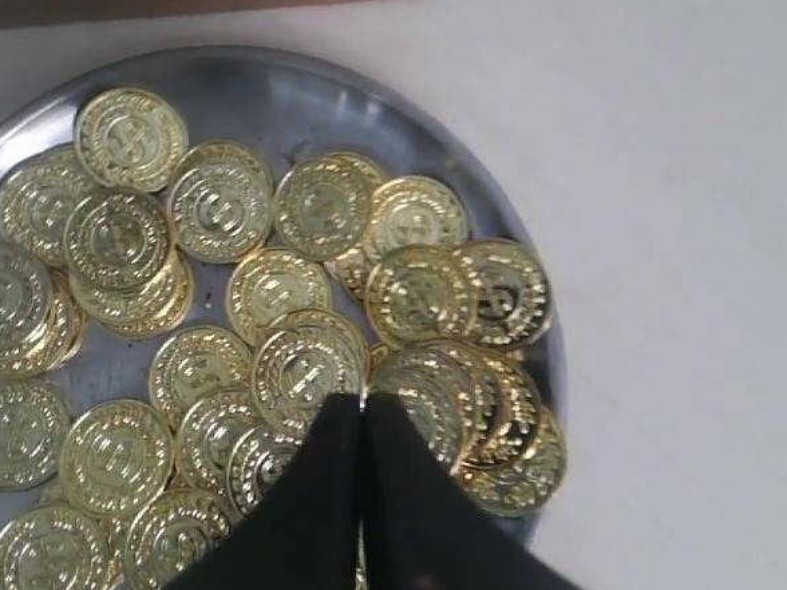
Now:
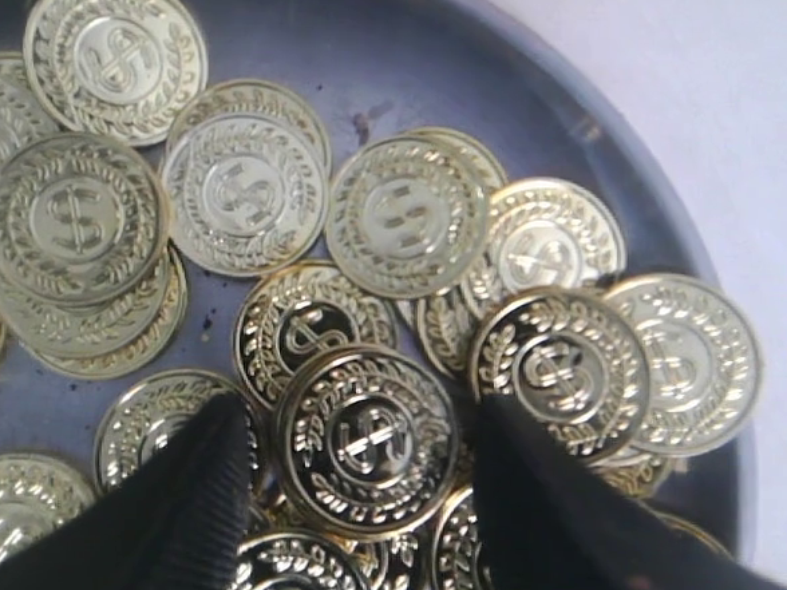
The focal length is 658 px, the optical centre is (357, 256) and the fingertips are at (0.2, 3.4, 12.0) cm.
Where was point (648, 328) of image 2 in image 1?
[481, 270]
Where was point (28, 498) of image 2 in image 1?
[123, 425]
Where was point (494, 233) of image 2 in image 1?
[380, 213]
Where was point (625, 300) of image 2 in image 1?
[466, 249]
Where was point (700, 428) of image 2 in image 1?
[516, 333]
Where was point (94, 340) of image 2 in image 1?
[139, 313]
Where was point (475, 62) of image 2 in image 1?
[355, 108]
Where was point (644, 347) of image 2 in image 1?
[476, 280]
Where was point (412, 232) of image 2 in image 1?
[328, 217]
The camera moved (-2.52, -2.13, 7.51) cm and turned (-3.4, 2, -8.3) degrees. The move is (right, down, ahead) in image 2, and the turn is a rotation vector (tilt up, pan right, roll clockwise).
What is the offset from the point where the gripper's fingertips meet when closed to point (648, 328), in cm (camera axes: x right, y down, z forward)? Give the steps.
Match in image 1: (481, 270)
Lens distortion: small
Without the rotation = (481, 270) rotated by (3.4, -2, 8.3) degrees = (457, 247)
Parallax in x = 457 - 648 = -191 px
Pixels from centre = 457 - 357 = 100 px
Depth = (focal length * move right - pixels from centre * move ahead) / parallax = (658 * (-2.52) - 100 * 7.51) / (-191) = (-1658.16 - 751) / (-191) = -2409.16 / (-191) = 12.6 cm
Right of the camera = (x - centre x) * depth / focal length = (648 - 357) * 12.6 / 658 = 5.6 cm
Down from the camera = (y - centre y) * depth / focal length = (328 - 256) * 12.6 / 658 = 1.4 cm
From the fingertips = (right, down, depth) - fingertips = (5.6, 1.4, 12.6) - (0.2, 3.4, 12.0) = (5.4, -2.0, 0.6) cm
Between the fingers? no
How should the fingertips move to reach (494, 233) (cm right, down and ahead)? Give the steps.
Match in image 1: (380, 213)
Lens distortion: small
Without the rotation = (380, 213) rotated by (3.4, -2, 8.3) degrees = (366, 176)
Parallax in x = 366 - 494 = -128 px
Pixels from centre = 366 - 357 = 9 px
Depth = (focal length * move right - pixels from centre * move ahead) / parallax = (658 * (-2.52) - 9 * 7.51) / (-128) = (-1658.16 - 67.59) / (-128) = -1725.75 / (-128) = 13.5 cm
Right of the camera = (x - centre x) * depth / focal length = (494 - 357) * 13.5 / 658 = 2.8 cm
Down from the camera = (y - centre y) * depth / focal length = (233 - 256) * 13.5 / 658 = -0.5 cm
From the fingertips = (right, down, depth) - fingertips = (2.8, -0.5, 13.5) - (0.2, 3.4, 12.0) = (2.6, -3.9, 1.5) cm
Between the fingers? no
